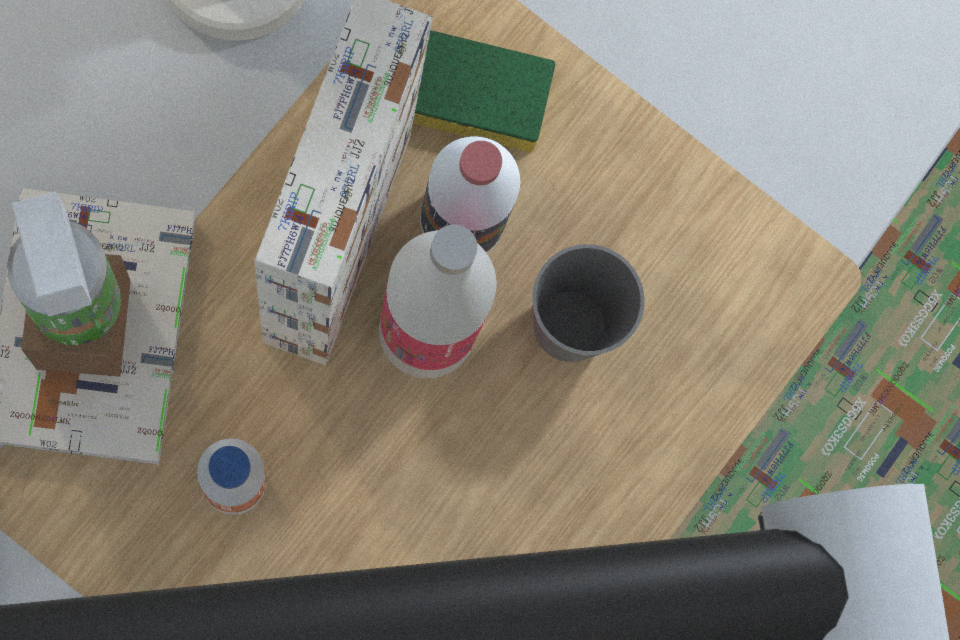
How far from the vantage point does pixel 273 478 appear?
5.311 ft

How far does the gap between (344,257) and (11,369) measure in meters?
0.368

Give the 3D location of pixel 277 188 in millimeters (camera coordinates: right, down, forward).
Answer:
(-161, -105, 1662)

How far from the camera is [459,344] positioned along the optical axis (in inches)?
59.59

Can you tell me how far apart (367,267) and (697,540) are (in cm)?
71.5

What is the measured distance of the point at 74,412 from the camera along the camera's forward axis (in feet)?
5.239

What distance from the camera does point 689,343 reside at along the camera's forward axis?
1.667 meters

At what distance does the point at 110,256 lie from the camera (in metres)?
1.529

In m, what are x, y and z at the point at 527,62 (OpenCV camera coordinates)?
(0.038, -0.205, 1.661)

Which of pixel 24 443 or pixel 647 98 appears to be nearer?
pixel 24 443

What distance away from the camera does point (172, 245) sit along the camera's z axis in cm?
162.7

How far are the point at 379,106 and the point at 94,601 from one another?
57.4 centimetres

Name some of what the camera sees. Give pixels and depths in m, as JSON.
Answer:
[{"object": "box", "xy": [340, 178], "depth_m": 1.357}]

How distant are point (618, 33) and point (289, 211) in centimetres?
46.1

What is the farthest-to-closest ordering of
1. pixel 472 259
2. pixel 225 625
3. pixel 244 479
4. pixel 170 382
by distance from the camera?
pixel 170 382, pixel 244 479, pixel 472 259, pixel 225 625

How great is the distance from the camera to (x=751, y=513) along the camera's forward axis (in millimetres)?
2463

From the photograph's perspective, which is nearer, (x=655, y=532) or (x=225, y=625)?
(x=225, y=625)

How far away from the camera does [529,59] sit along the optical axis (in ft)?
5.451
